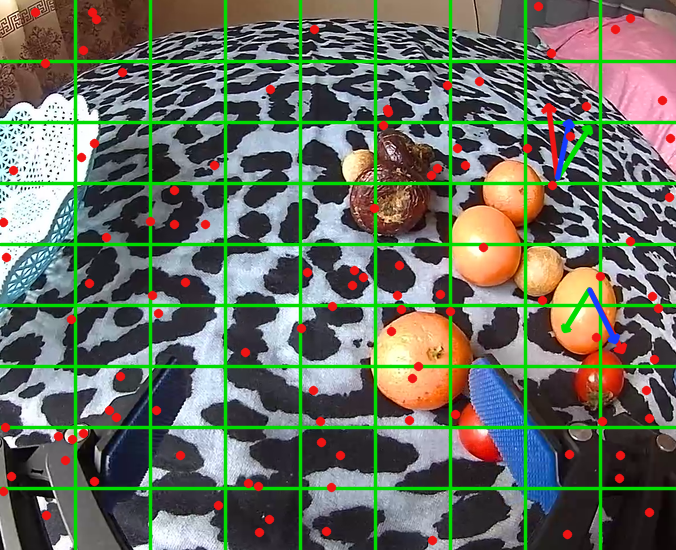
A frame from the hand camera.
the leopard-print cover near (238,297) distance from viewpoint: 16.3 centimeters
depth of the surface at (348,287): 16.9 centimeters
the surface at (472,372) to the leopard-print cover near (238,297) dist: 10.9 centimeters
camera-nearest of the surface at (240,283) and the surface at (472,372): The surface at (472,372)
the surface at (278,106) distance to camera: 25.7 centimeters
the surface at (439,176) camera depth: 22.1 centimeters
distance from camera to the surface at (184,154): 22.5 centimeters
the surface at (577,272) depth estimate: 14.6 centimeters
